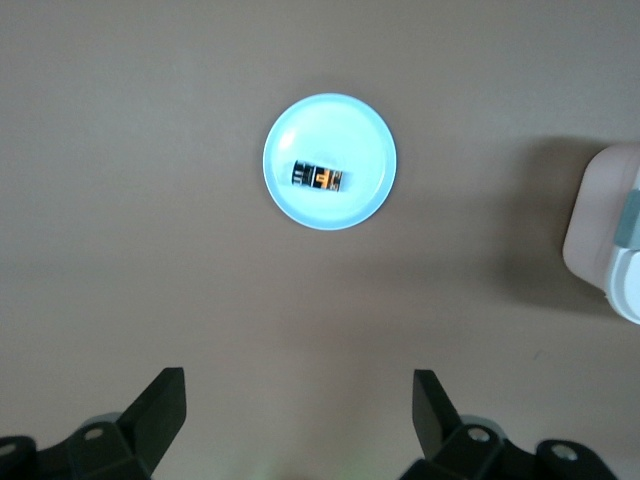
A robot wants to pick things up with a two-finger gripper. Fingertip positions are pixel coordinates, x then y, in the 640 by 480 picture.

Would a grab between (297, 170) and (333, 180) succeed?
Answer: No

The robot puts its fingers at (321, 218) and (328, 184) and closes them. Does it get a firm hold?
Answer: No

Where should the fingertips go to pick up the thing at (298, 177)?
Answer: [[313, 193], [319, 159]]

